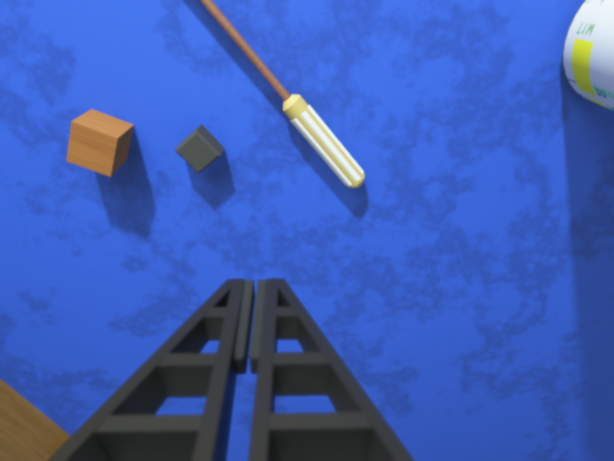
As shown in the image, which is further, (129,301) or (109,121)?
(129,301)

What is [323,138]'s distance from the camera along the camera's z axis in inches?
9.30

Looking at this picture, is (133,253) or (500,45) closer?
(500,45)

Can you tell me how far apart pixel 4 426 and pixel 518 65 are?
2102mm

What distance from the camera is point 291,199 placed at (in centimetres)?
27.0

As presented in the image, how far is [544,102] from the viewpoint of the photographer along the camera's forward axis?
0.780ft

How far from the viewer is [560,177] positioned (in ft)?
0.856

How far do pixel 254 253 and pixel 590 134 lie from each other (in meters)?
0.217

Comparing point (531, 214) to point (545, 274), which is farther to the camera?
point (545, 274)

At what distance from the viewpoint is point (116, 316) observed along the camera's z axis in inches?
12.72

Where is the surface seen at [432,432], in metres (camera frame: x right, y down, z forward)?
(0.115, 0.186, 0.392)

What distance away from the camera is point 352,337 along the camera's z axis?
1.088 feet

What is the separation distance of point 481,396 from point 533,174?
206mm

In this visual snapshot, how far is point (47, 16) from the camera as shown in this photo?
0.218 metres

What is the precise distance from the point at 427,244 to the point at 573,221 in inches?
3.69

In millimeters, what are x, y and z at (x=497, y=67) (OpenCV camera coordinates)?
(102, -87, 229)

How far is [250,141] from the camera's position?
0.251 m
